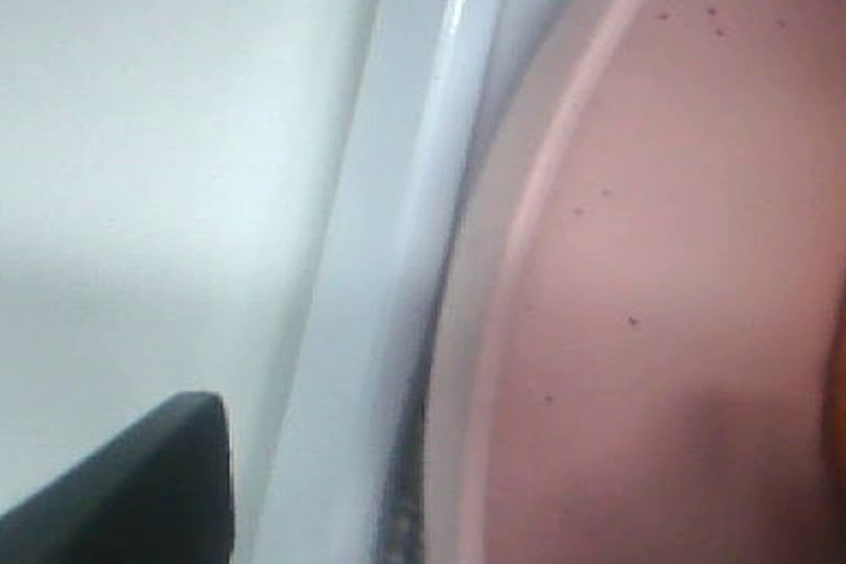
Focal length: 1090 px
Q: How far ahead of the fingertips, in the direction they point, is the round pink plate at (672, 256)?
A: 1.8 inches.
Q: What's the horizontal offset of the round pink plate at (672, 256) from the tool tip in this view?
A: Right: 0.7 inches.
